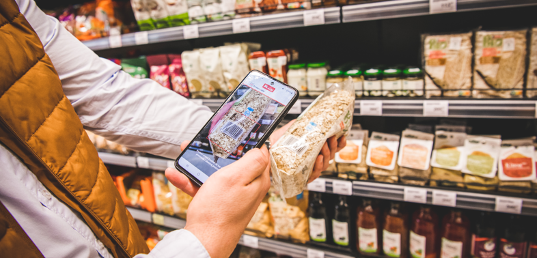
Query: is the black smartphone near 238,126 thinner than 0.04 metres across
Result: no
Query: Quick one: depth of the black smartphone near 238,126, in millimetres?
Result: 393 millimetres
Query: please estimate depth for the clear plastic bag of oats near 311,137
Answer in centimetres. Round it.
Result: 43 centimetres
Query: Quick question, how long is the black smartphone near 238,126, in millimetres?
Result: 160 millimetres
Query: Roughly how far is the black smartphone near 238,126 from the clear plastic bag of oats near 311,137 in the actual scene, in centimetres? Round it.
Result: 10 centimetres
